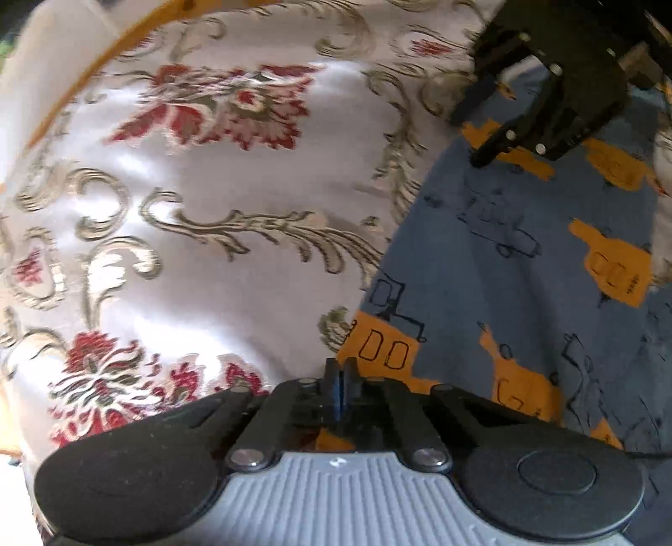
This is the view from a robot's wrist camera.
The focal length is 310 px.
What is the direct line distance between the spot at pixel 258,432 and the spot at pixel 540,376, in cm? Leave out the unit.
15.1

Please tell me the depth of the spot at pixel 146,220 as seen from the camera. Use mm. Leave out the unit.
146

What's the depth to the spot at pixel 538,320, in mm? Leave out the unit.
149

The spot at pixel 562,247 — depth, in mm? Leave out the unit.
158

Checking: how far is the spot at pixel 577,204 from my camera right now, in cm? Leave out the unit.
16.3

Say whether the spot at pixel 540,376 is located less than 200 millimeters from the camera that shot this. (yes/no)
yes

